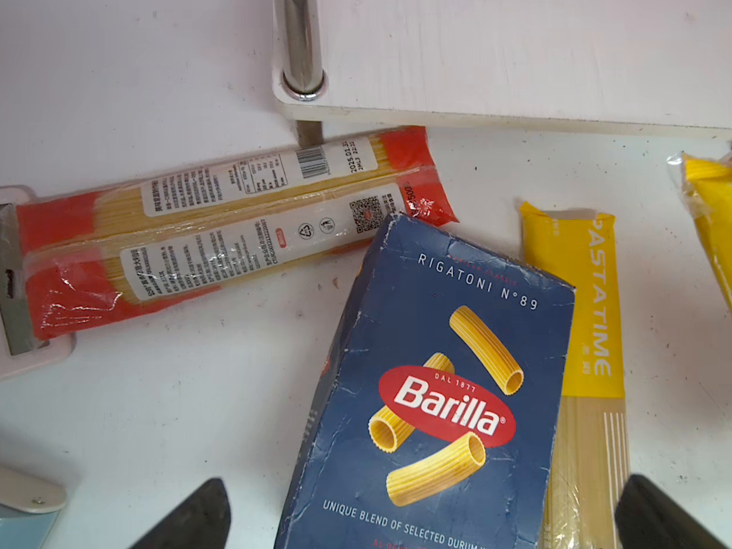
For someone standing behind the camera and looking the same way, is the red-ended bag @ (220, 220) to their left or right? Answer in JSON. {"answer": "left"}
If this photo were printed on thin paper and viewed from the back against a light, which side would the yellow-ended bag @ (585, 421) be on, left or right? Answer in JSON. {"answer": "left"}
